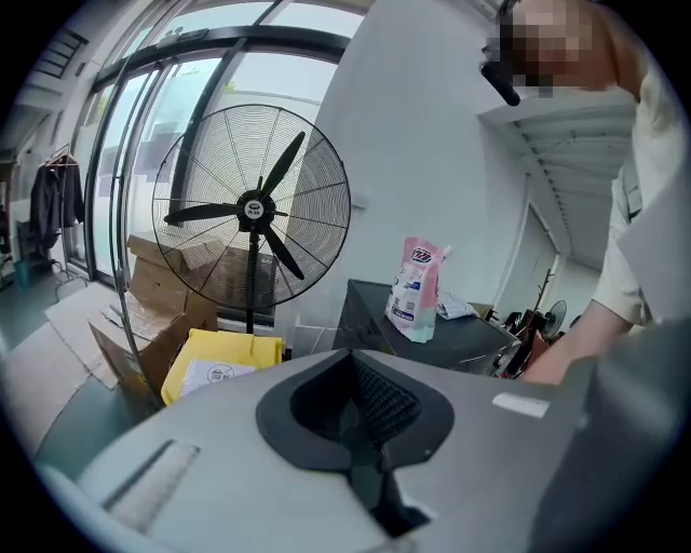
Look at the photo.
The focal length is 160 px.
depth of pixel [335, 285]
Roughly is fine. Say it as you would aloud.
Nine hundred ninety-three millimetres.
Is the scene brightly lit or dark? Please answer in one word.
Bright
I'm trying to tell which is farther from the camera, pixel [469, 228] or pixel [477, 341].
Pixel [469, 228].
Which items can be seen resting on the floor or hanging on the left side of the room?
Cardboard boxes rest on the floor, and dark garments hang from a rack.
Can you estimate how far the pedestal fan at [251, 205] is from pixel [495, 328]? Roughly is fine. Say it as you would aloud.
One thousand twenty-nine millimetres.
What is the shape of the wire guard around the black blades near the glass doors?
The wire guard is round.
How far is pixel [335, 285] to pixel [284, 310]? Roughly is fine. Say it as you would aloud.
Three hundred fifty-two millimetres.
